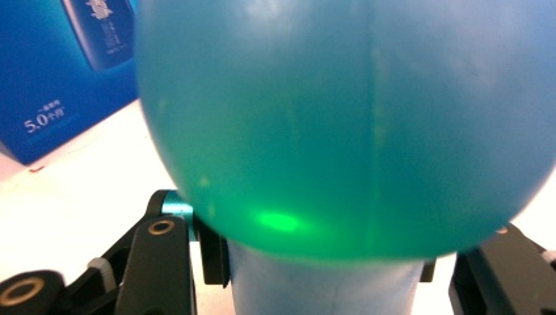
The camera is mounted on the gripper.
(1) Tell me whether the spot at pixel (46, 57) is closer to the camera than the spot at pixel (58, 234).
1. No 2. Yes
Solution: 1. No
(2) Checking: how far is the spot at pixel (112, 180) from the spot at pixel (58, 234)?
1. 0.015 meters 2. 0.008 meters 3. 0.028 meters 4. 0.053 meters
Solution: 4. 0.053 meters
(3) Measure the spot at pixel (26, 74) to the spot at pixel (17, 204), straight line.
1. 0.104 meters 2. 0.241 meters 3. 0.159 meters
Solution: 1. 0.104 meters
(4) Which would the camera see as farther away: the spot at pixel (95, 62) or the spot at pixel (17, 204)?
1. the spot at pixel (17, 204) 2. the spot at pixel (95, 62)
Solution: 2. the spot at pixel (95, 62)
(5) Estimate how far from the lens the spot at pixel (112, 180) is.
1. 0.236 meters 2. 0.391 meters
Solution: 1. 0.236 meters
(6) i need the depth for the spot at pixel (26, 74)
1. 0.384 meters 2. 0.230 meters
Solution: 2. 0.230 meters
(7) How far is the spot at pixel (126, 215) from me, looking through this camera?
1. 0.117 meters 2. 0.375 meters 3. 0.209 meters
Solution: 3. 0.209 meters
